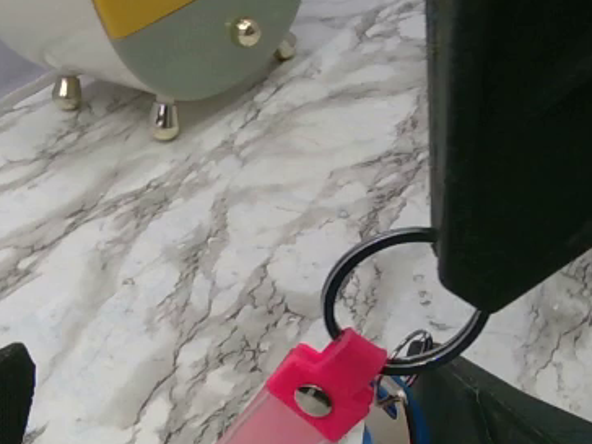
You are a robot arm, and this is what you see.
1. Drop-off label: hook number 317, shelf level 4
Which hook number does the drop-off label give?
The label gives hook number 317.
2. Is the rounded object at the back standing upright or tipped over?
Standing upright
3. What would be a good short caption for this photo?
Gripper with a key ring over marble
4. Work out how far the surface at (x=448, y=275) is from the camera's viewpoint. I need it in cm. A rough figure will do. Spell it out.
Ten centimetres
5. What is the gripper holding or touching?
A dark metal ring with tags
